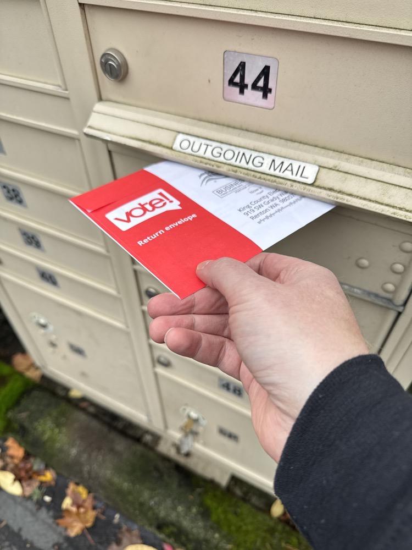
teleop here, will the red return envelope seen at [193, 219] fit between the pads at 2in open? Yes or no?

no

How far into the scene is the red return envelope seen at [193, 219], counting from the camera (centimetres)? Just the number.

39.9

